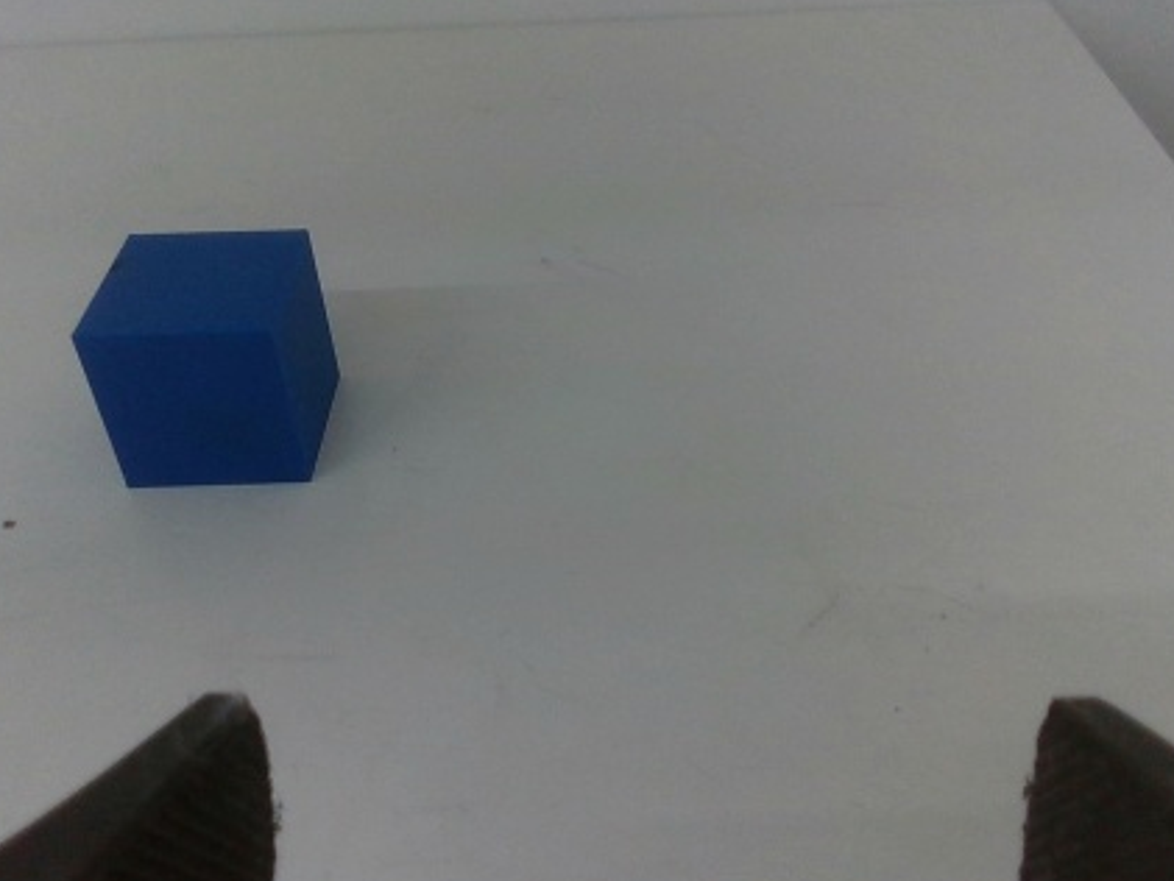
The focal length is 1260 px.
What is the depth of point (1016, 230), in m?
0.438
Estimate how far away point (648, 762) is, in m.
0.274
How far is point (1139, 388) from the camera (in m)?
0.367
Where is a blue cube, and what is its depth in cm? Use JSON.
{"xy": [204, 330], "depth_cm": 31.5}
